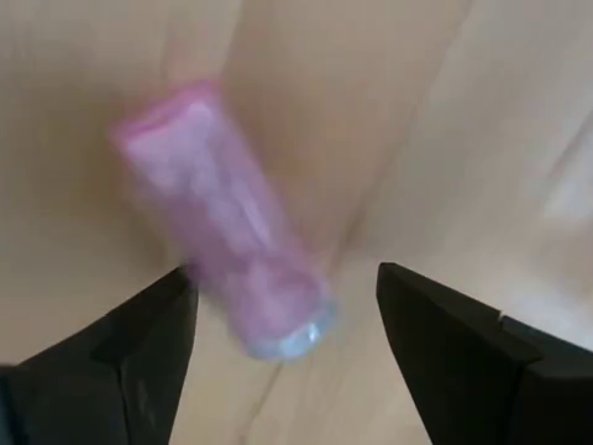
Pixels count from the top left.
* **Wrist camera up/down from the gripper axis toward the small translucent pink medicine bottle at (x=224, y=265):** up
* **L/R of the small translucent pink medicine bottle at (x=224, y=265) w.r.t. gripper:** left
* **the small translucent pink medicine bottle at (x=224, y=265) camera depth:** 9.7 cm
